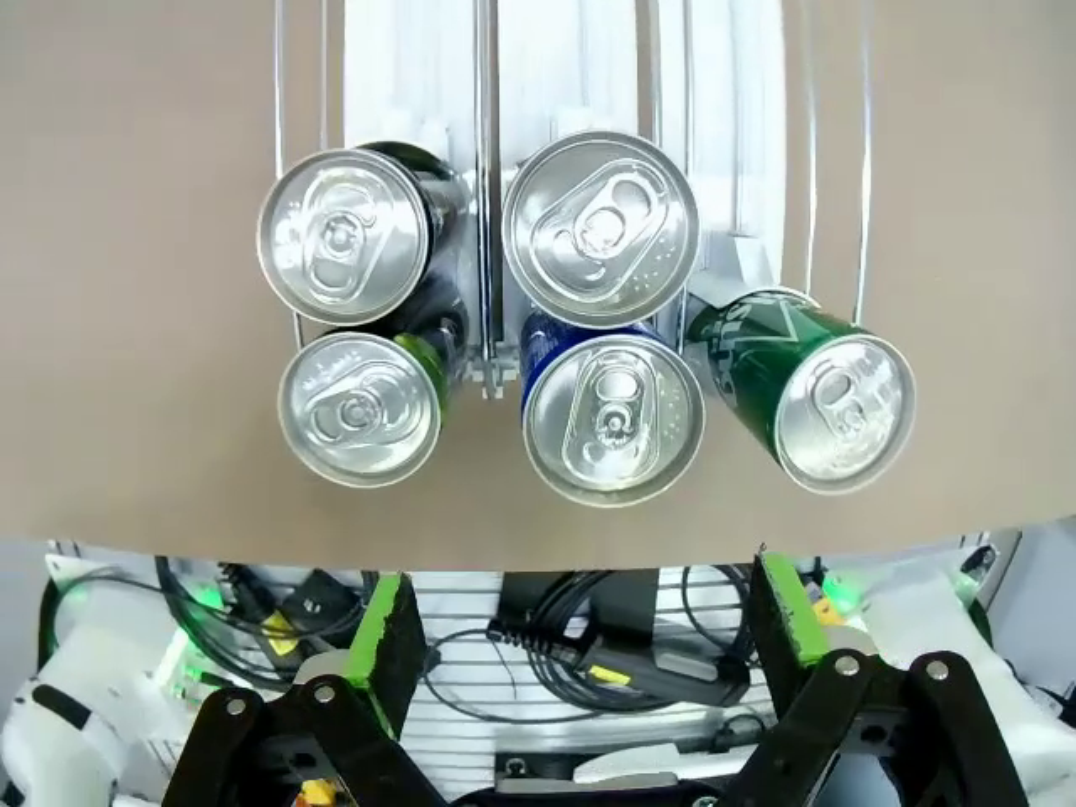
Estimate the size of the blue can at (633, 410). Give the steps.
Physical size ≈ 5.0 cm
Edges: (523, 410), (703, 410)
Apparent size = 703 - 523 = 180 px
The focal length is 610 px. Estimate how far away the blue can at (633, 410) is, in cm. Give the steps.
Distance from the camera = focal length × physical size / apparent size = 610 × 5.0 / 180 = 16.9 cm
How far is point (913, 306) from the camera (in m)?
0.30
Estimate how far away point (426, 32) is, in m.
0.24
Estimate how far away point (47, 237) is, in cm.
27.0
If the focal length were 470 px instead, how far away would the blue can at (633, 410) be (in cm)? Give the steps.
Distance from the camera = focal length × physical size / apparent size = 470 × 5.0 / 180 = 13.1 cm
